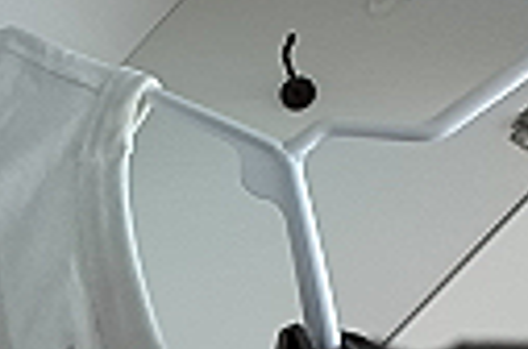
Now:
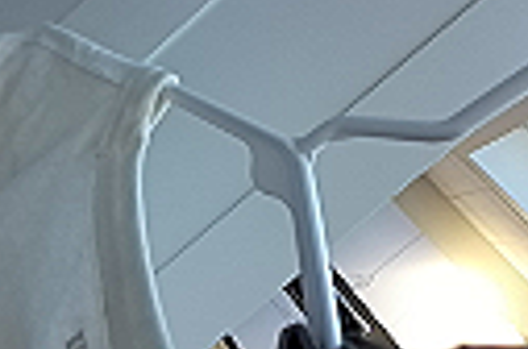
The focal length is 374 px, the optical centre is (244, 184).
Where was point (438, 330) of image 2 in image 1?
out of view
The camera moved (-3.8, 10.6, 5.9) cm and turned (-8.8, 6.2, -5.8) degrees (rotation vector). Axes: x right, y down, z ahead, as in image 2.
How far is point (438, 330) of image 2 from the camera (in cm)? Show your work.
In image 1: out of view, so can't triangulate
Depth by eye ≈ 345.5 cm
